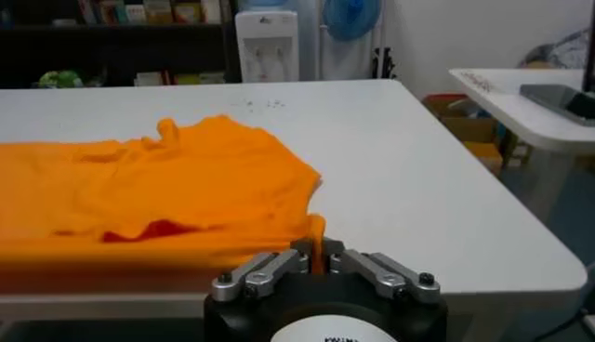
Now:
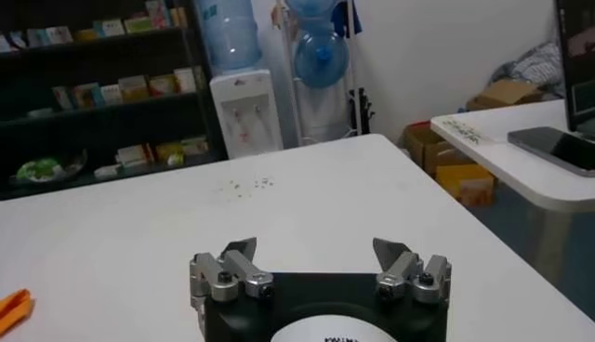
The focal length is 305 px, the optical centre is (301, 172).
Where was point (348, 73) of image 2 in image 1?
[376, 29]
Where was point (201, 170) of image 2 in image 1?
[217, 88]
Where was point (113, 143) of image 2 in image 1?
[133, 66]
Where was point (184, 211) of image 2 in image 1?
[197, 116]
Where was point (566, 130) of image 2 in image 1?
[580, 90]
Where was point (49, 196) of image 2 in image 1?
[72, 91]
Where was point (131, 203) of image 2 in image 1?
[148, 105]
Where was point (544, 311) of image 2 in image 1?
[507, 221]
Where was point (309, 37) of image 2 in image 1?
out of view
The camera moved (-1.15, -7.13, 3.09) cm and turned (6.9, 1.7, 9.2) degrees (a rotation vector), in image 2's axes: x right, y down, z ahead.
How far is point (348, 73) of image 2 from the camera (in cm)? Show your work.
Same point in image 1: (376, 29)
Lens distortion: small
With the camera's turn undone = (376, 29) rotated by (-6.9, -1.7, -9.2) degrees = (343, 63)
Disparity in y = 63 - 73 = -10 px
Pixels from centre = 63 - 172 = -109 px
Depth = (focal length * move down - pixels from centre * move ahead) / disparity = (305 * (-7.13) - (-109) * 3.09) / (-10) = (-2174.65 - (-336.81)) / (-10) = -1837.84 / (-10) = 183.8 cm
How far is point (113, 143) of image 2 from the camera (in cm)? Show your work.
Same point in image 1: (133, 66)
Lens distortion: small
With the camera's turn undone = (133, 66) rotated by (-6.9, -1.7, -9.2) degrees = (114, 132)
Disparity in y = 132 - 143 = -11 px
Pixels from centre = 132 - 172 = -40 px
Depth = (focal length * move down - pixels from centre * move ahead) / disparity = (305 * (-7.13) - (-40) * 3.09) / (-11) = (-2174.65 - (-123.6)) / (-11) = -2051.05 / (-11) = 186.5 cm
